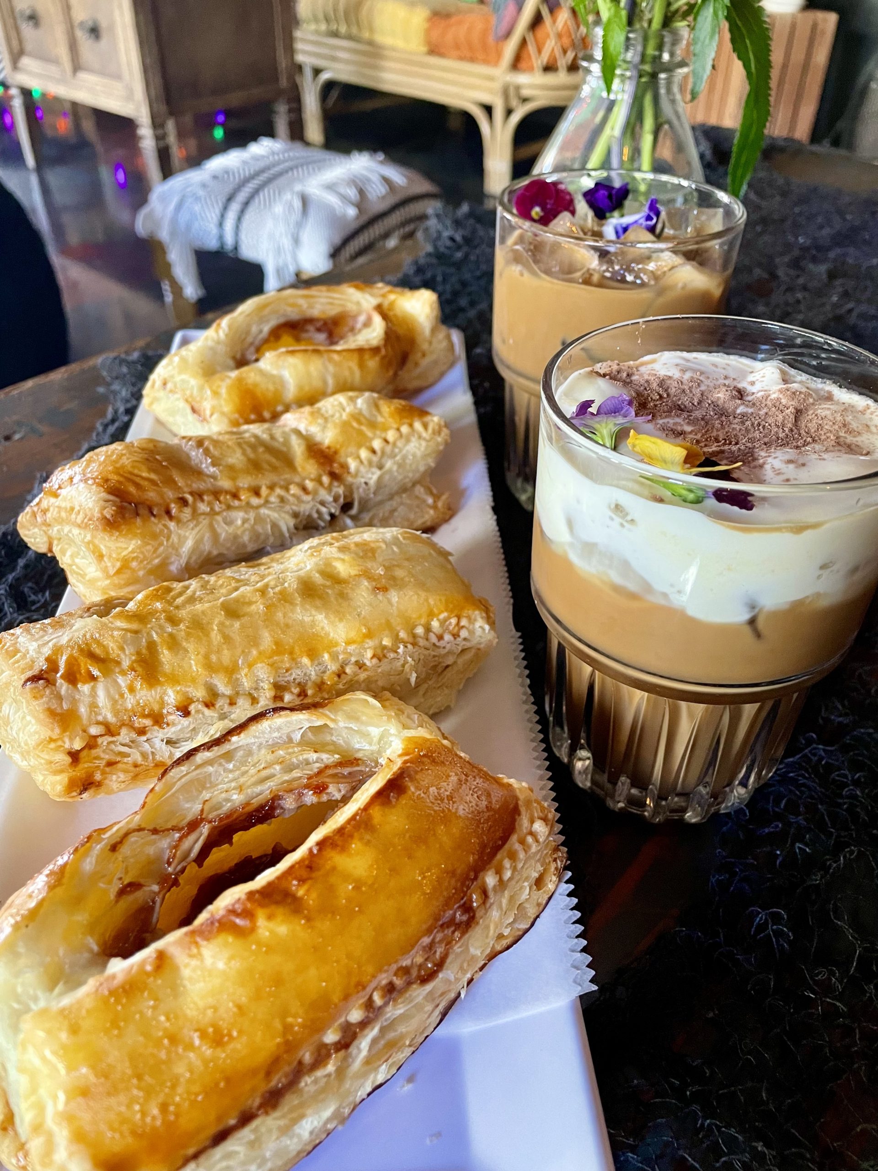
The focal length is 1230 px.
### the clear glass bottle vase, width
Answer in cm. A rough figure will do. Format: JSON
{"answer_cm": 8}

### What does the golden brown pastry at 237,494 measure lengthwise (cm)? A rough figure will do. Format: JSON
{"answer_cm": 14}

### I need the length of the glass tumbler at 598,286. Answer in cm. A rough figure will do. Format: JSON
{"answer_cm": 10}

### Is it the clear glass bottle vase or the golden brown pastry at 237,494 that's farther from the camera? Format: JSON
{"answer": "clear glass bottle vase"}

